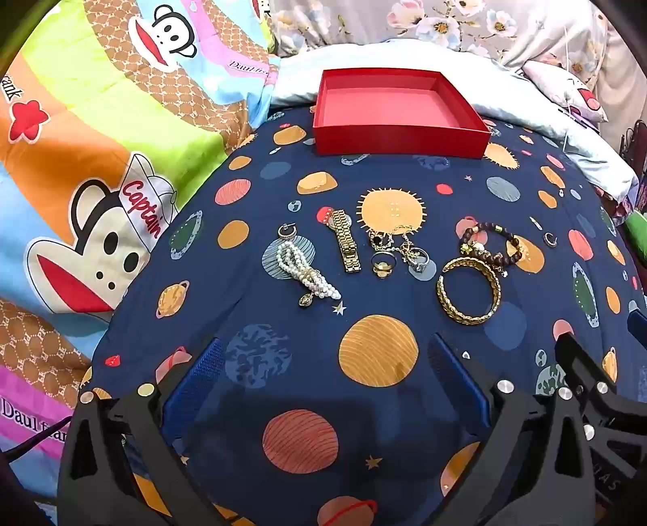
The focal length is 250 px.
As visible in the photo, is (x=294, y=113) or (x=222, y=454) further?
(x=294, y=113)

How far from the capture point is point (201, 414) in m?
0.14

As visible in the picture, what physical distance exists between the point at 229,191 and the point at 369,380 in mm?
265

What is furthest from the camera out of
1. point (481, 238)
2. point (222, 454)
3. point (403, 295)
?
point (481, 238)

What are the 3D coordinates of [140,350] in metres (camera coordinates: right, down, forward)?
(-0.168, 0.080, 0.173)

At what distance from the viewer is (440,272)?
0.621ft

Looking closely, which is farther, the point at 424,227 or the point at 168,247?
the point at 168,247

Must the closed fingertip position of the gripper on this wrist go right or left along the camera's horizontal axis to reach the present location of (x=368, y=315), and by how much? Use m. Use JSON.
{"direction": "right", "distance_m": 0.033}

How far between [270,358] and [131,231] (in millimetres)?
230

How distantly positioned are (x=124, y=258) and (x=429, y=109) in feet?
1.70

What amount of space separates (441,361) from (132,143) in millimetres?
362

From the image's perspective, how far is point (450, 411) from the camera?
0.410ft

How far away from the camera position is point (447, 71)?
55.4 cm

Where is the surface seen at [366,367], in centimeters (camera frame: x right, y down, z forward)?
(2.8, 7.0, 15.3)

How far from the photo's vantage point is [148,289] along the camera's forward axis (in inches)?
8.46

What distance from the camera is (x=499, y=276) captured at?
0.18m

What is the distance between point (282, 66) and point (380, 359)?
3.115 ft

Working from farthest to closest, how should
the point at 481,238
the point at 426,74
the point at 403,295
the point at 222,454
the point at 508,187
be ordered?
the point at 426,74
the point at 508,187
the point at 481,238
the point at 403,295
the point at 222,454

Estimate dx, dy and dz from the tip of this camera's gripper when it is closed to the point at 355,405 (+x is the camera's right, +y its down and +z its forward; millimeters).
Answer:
(20, 56, 8)

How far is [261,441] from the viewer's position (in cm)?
12.7

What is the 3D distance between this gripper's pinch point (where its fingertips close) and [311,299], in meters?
0.06

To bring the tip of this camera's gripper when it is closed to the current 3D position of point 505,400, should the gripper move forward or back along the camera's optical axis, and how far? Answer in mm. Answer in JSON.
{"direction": "back", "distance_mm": 76}

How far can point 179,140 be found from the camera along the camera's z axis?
10.83 inches

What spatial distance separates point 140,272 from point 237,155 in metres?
0.23

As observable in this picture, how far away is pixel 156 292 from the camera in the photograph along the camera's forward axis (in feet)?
0.69

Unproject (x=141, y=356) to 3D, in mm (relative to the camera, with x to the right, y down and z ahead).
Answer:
(-165, 85, 168)
